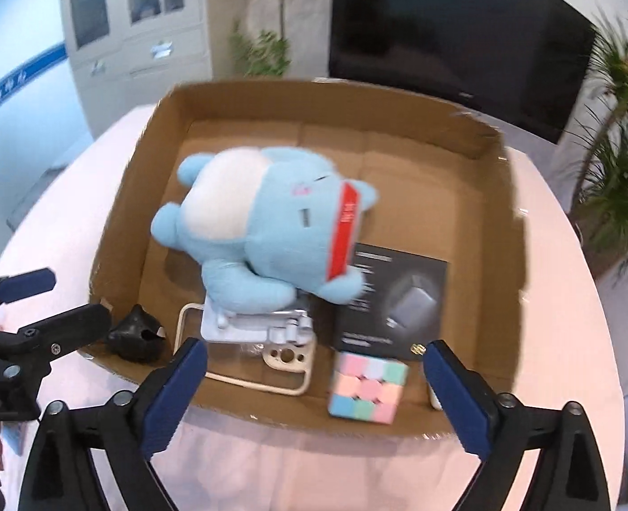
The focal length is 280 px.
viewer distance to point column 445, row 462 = 8.3 in.
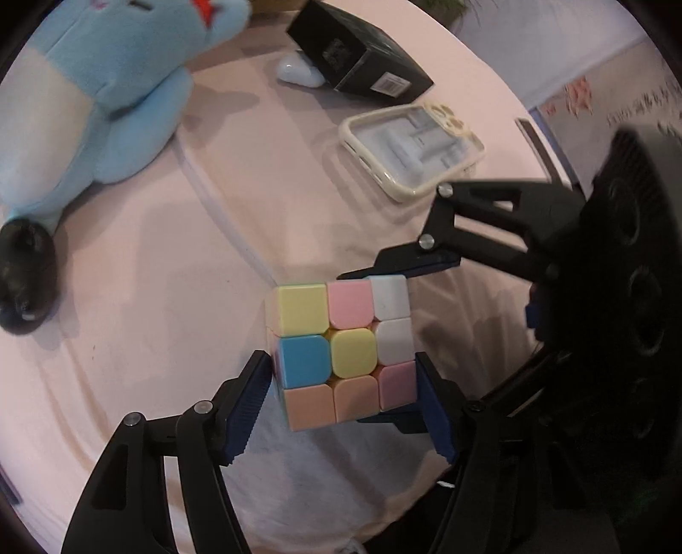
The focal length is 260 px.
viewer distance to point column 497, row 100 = 11.5 in.
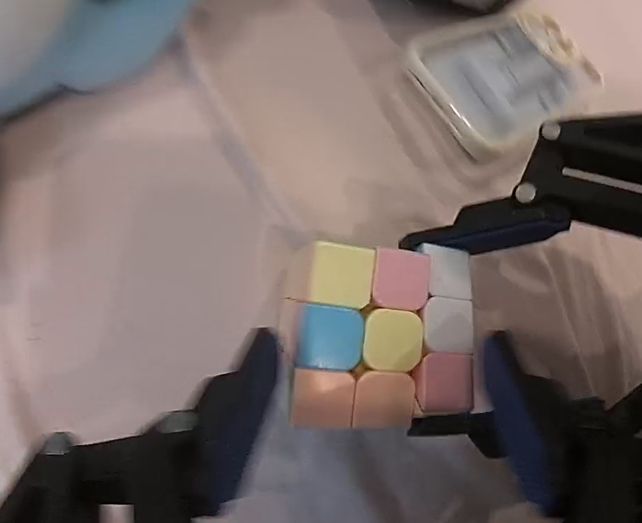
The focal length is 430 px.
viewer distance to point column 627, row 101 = 10.1 in.
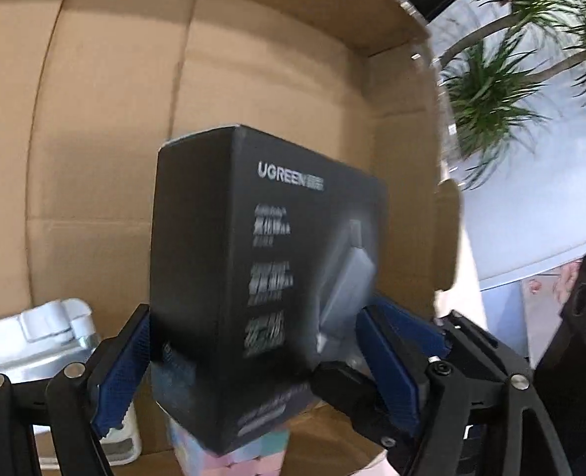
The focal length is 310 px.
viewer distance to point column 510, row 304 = 53.6 in.
